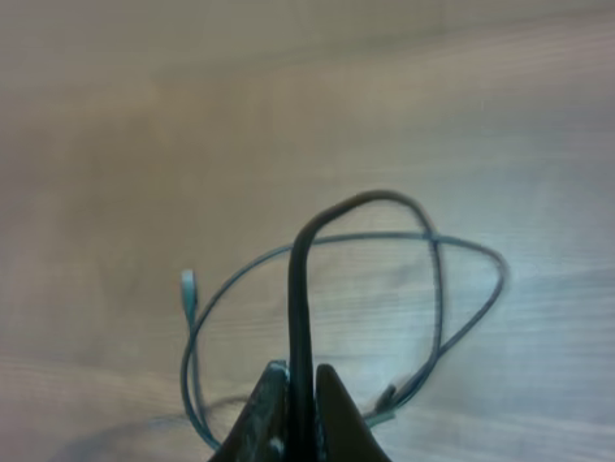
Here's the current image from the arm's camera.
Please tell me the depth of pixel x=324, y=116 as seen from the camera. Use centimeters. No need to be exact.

Somewhere near 48 centimetres.

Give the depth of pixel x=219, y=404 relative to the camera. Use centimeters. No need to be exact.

42 centimetres.

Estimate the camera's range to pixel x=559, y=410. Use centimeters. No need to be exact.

Estimated at 33 centimetres.

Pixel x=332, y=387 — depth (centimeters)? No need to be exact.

Approximately 8 centimetres.

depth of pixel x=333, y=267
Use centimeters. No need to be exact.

It's roughly 42 centimetres from the lens.

